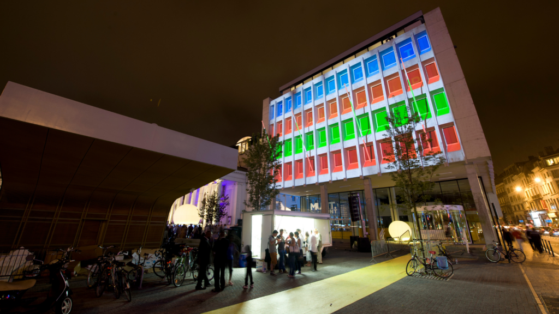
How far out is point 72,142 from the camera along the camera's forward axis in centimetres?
668

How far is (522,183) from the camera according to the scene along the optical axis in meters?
76.5

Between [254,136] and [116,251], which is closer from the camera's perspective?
[116,251]

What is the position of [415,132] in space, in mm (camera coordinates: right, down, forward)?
(12333, -2258, 19781)

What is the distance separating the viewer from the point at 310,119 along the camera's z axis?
94.6 ft

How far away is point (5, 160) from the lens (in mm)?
7477

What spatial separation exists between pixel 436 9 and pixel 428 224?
20094mm

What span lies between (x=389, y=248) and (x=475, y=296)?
1234 centimetres

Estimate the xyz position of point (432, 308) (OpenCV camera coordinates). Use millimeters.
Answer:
(3923, 3909, 5594)

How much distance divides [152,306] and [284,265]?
6.14 metres

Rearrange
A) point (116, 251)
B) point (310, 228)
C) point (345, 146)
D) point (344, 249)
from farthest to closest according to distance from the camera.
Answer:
1. point (345, 146)
2. point (344, 249)
3. point (310, 228)
4. point (116, 251)

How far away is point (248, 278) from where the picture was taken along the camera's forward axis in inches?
325

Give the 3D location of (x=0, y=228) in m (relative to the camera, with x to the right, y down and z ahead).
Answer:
(-11.77, 3.01, 9.19)

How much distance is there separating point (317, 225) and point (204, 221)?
29.9m

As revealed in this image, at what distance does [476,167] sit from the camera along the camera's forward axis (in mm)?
18953

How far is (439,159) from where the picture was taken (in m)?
18.0

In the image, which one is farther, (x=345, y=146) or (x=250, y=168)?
(x=345, y=146)

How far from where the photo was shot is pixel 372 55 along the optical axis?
2469 cm

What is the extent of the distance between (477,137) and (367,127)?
28.8 feet

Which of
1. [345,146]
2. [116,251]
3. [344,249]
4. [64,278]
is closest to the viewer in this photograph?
[64,278]

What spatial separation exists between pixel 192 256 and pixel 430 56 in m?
25.4

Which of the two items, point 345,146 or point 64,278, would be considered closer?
point 64,278

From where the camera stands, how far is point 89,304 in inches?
230
